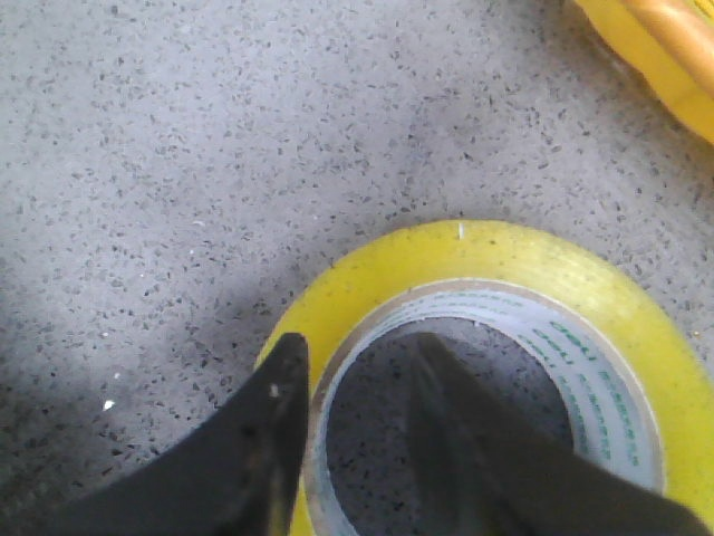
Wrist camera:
Not the pixel distance, the real one: how far is the point at column 86, row 49 from the point at column 389, row 149? A rough figure will do. Around 110 millimeters.
Depth-wise, how much farther is the point at column 180, row 107 than the point at column 482, row 423? A rough figure will do. Looks like 108 millimeters.
Judge whether the point at column 551, row 174 lies more than 120 millimeters away from the camera. yes
Determine whether the point at column 471, row 385 is positioned at a distance of less than 50 millimeters from the camera. no
Need depth of the point at column 86, row 49 from the camera. A rough figure will do. Roughly 191 millimeters.
